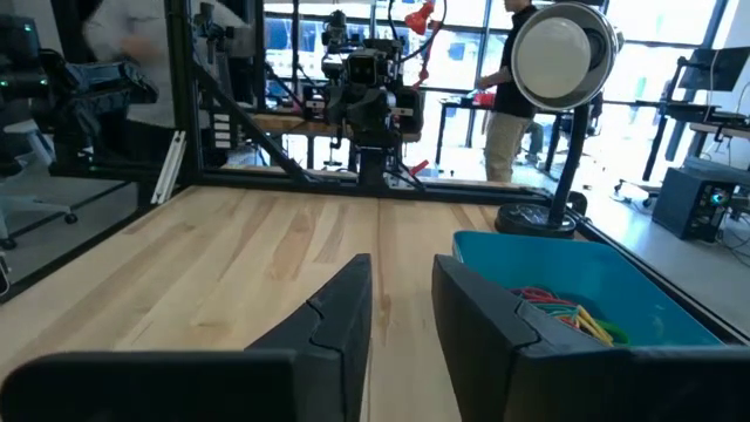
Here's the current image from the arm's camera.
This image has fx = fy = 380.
Prompt: How far is it from the fingertips to the teal bin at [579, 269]?
Response: 428mm

